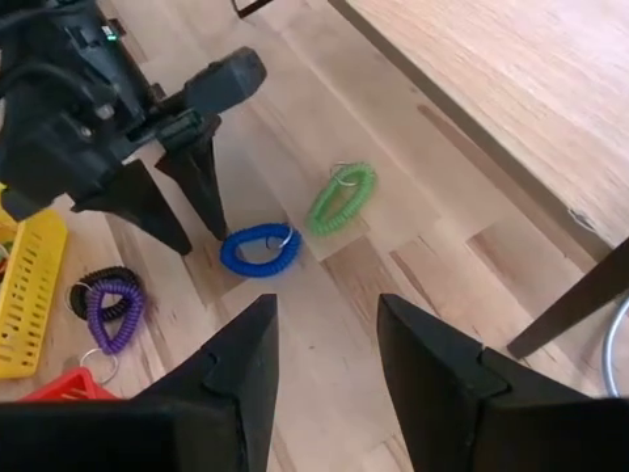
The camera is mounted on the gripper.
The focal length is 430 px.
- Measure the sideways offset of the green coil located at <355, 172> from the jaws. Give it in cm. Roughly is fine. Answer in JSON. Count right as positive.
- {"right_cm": 4}
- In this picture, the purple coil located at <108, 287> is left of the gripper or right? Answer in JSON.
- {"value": "left"}
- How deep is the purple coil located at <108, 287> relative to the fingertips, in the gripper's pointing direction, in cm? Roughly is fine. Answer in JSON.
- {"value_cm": 18}
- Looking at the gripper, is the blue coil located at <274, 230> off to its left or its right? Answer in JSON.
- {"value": "left"}
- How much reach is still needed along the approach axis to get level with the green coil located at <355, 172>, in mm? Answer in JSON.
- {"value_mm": 227}
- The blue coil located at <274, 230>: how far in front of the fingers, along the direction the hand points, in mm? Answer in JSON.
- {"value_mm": 202}
